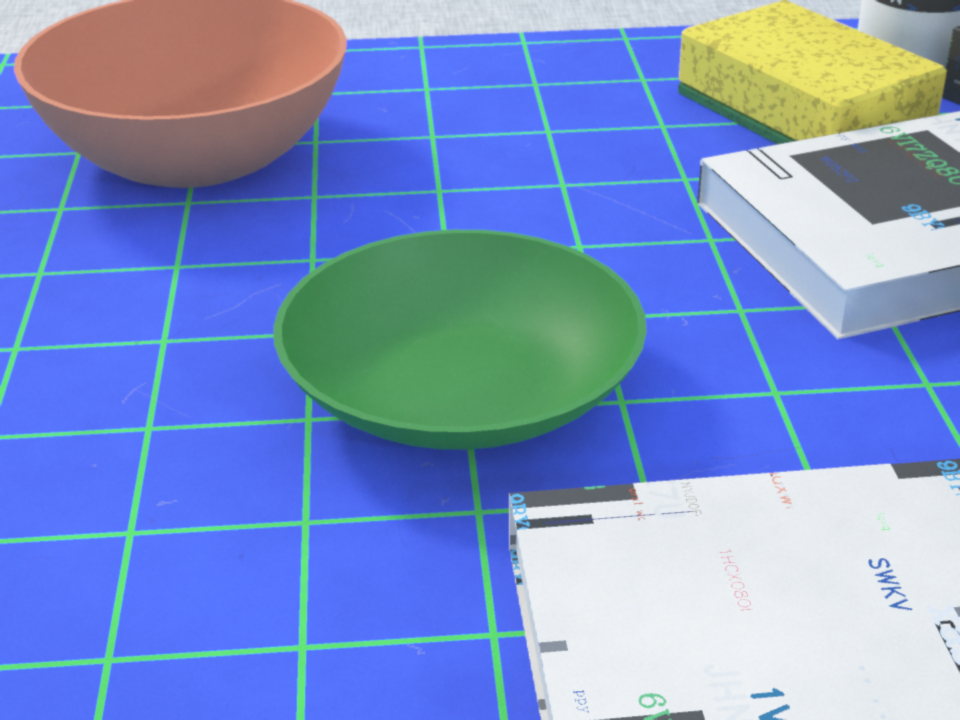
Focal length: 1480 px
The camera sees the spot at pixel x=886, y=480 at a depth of 46.2 centimeters.
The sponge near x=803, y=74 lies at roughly 69.3 centimeters from the camera.
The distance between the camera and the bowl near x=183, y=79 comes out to 74.1 centimeters.
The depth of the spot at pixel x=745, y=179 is 63.2 centimeters.
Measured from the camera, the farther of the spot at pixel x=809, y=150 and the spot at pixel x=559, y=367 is the spot at pixel x=809, y=150.
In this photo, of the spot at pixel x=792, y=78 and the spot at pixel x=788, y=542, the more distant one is the spot at pixel x=792, y=78.
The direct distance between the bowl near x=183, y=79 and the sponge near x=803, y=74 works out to 30.4 centimeters.
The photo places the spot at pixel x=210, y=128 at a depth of 62.4 centimeters.
